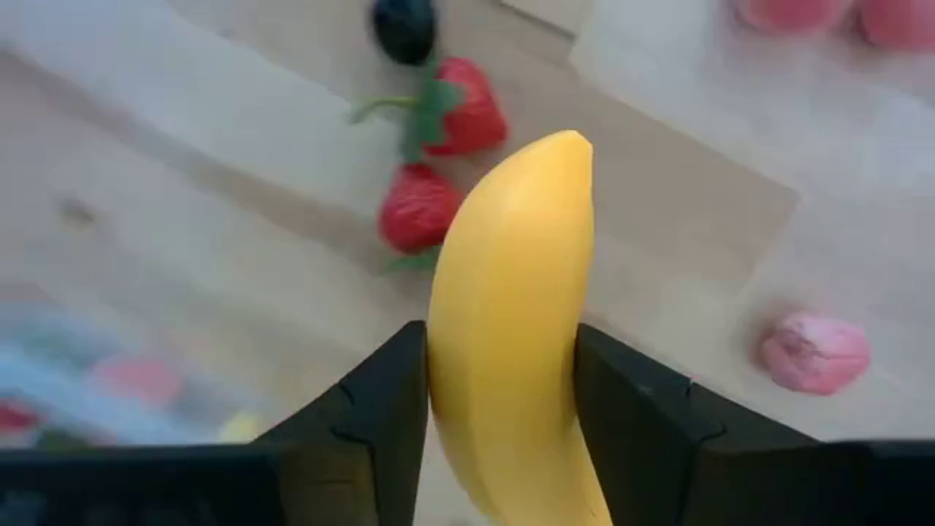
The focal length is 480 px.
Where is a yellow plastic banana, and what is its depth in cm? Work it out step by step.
Location: (514, 260)
Opposite edges: (428, 336), (574, 328)
Span in the image = sqrt((574 - 428)^2 + (336 - 328)^2) = 146 px
Real span ≈ 3.1 cm
Depth = focal length * real span / span in the image = 480 * 3.1 / 146 = 10.2 cm
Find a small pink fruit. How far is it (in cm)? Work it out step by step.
Location: (815, 348)
Opposite edges: (806, 392), (824, 318)
Span in the image = sqrt((824 - 806)^2 + (392 - 318)^2) = 76 px
Real span ≈ 2.7 cm
Depth = focal length * real span / span in the image = 480 * 2.7 / 76 = 17.1 cm
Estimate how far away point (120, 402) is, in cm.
20.9
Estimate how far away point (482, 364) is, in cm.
9.5
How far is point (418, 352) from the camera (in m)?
0.087
